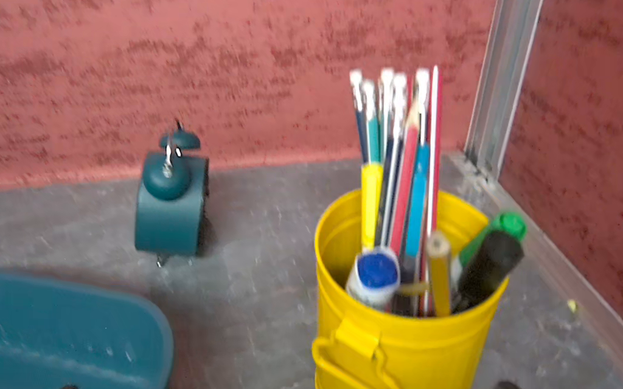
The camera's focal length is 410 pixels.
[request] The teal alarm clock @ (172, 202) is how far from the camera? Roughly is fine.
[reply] The depth is 32 cm.
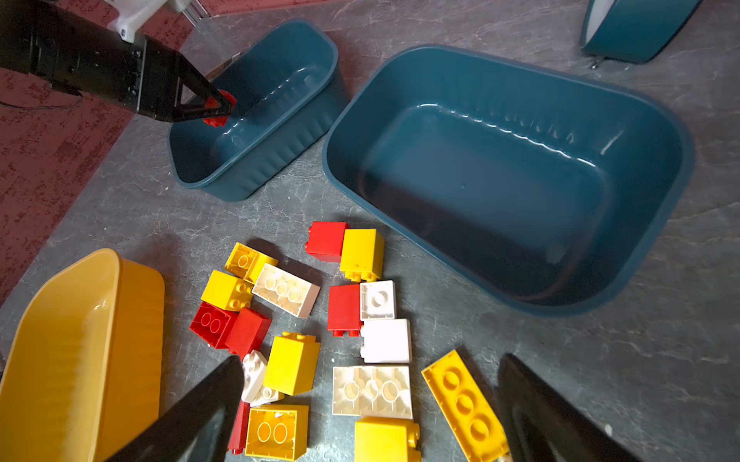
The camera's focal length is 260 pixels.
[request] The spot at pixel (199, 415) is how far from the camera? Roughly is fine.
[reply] The depth is 7 cm.
